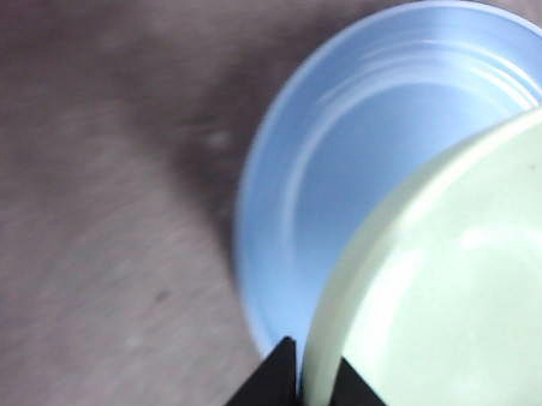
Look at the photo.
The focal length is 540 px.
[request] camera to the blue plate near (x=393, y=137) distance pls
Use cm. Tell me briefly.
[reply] The blue plate near (x=393, y=137) has a depth from the camera of 25.2 centimeters.
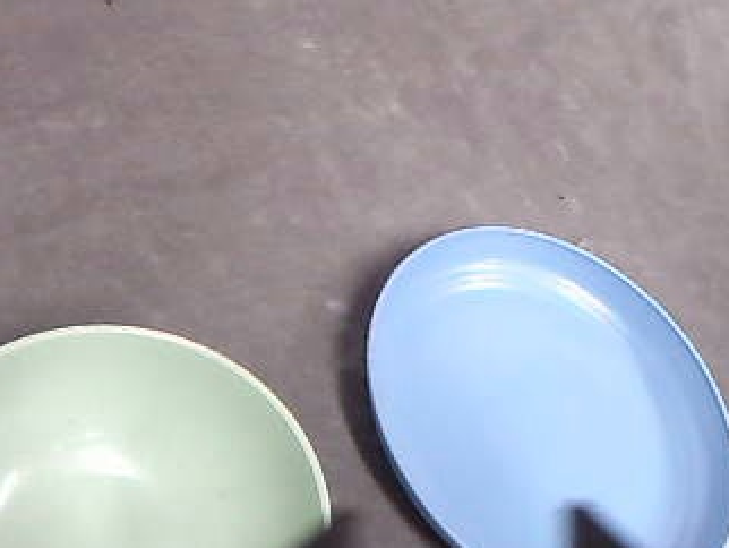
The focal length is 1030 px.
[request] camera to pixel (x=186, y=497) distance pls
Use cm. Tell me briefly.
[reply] Pixel (x=186, y=497) has a depth from the camera of 39.9 centimeters.
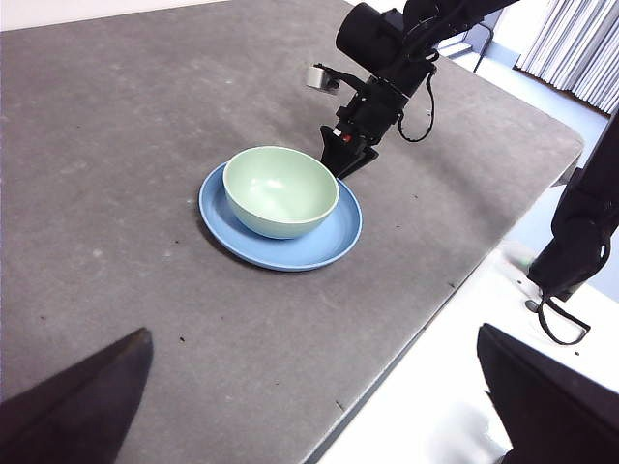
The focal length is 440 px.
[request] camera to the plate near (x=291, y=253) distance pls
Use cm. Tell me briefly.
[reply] The plate near (x=291, y=253) has a depth from the camera of 50.9 centimeters.
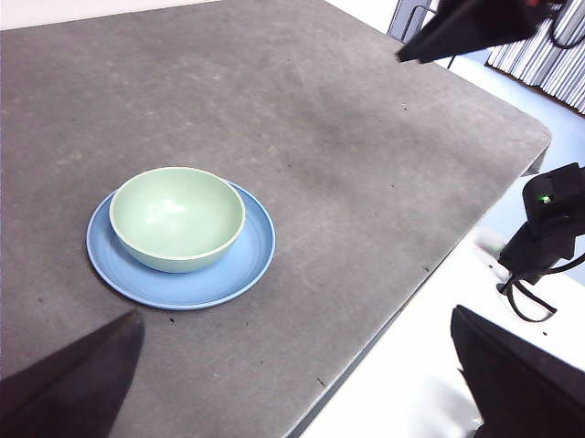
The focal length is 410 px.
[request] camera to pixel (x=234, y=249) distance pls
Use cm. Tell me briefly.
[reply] Pixel (x=234, y=249) has a depth from the camera of 48.4 centimeters.
